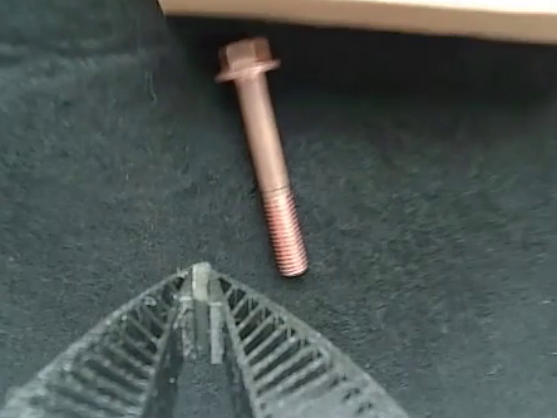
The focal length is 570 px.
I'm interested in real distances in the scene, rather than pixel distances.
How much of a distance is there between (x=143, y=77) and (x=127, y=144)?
2.1 cm

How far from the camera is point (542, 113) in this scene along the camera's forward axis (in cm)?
18.5

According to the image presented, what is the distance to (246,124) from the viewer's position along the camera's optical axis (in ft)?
0.548

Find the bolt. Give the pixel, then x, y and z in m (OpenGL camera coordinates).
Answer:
(262, 156), at (-0.005, 0.016, -0.167)

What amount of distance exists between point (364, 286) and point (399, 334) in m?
0.020

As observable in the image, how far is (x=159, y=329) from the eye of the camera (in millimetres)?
109

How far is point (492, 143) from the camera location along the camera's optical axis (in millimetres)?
185

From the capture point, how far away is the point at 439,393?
0.634ft

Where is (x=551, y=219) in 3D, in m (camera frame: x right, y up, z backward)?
(0.088, -0.003, -0.189)

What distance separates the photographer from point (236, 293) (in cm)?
12.0

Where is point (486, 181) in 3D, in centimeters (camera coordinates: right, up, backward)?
(6.6, 0.9, -18.6)

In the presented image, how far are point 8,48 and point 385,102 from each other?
0.117 m

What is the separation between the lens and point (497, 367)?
194mm

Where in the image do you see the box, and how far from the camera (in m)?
(394,6), 0.144 m

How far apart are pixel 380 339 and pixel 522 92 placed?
91 mm

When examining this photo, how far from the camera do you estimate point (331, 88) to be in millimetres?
176
